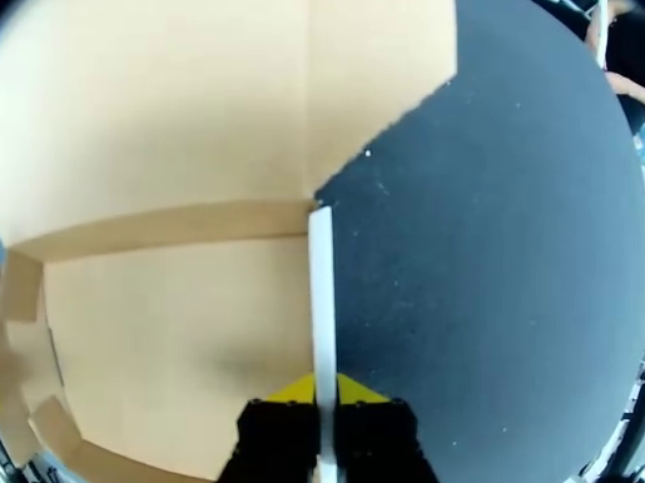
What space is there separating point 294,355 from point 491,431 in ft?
0.443

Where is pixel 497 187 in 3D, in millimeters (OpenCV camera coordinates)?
(96, -33, 120)

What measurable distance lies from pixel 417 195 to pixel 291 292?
73 millimetres

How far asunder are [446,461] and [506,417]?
4.8 cm

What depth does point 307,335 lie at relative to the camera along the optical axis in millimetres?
106

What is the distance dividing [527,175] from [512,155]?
16 millimetres

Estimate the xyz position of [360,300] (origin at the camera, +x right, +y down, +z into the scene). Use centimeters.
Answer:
(1.6, 2.6, 11.1)

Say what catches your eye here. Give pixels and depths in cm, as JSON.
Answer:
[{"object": "box", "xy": [158, 330], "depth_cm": 10.0}]

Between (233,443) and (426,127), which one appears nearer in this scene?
(233,443)

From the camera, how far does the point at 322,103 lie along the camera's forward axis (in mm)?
120

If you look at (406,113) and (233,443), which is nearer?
(233,443)

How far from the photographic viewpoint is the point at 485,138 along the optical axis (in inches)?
4.84

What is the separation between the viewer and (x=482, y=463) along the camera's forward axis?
0.336 feet

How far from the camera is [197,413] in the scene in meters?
0.096

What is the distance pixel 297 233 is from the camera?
0.112 metres

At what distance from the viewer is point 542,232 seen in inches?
4.69

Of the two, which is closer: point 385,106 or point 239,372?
point 239,372

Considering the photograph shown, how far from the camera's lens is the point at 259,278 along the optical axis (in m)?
0.108
